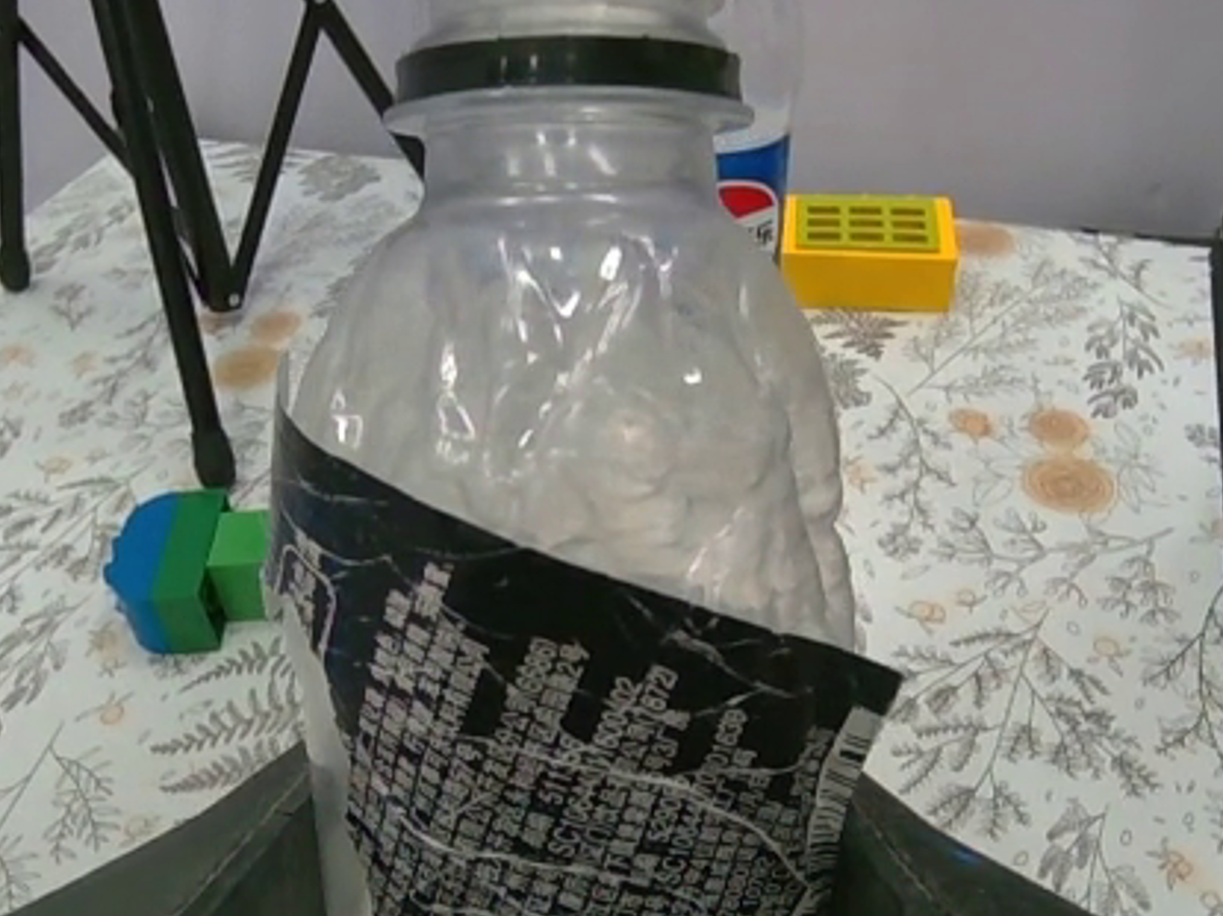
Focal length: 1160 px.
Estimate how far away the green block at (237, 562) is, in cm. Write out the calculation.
True size ≈ 4.2 cm
Edge pixels: (236, 514), (239, 620)
Apparent size = √((239 - 236)² + (620 - 514)²) = 106 px
Depth = focal length · true size / apparent size = 1160 · 4.2 / 106 = 46.0 cm
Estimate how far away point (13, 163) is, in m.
0.614
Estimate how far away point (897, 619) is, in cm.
45.4
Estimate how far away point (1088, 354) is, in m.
0.572
